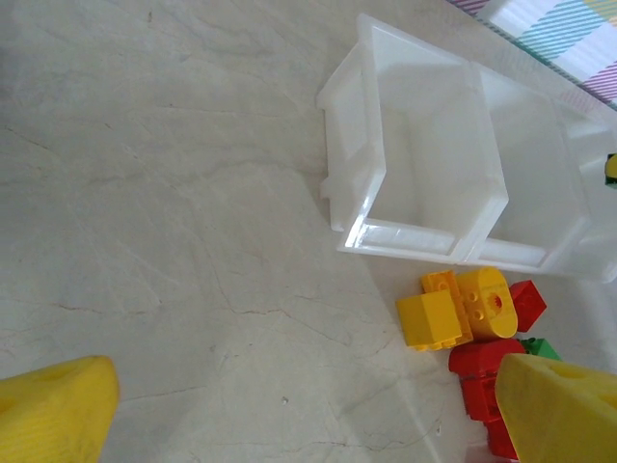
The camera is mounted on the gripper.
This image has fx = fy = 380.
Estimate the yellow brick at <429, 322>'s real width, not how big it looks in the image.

Edge to edge, the yellow brick at <429, 322> spans 43 mm.

